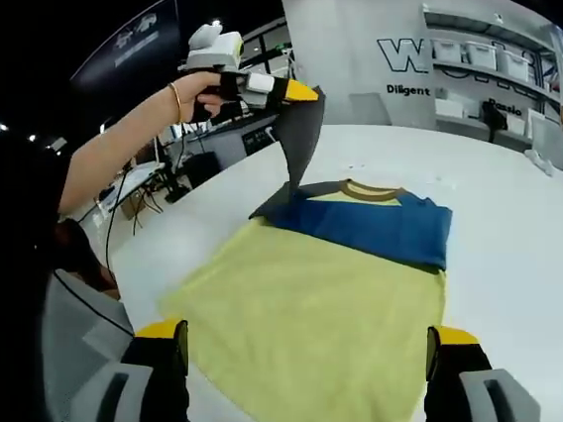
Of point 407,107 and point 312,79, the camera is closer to point 407,107.
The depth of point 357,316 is 192 mm.
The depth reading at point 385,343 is 156 mm.
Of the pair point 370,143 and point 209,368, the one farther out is point 370,143.
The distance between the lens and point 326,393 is 130 mm.
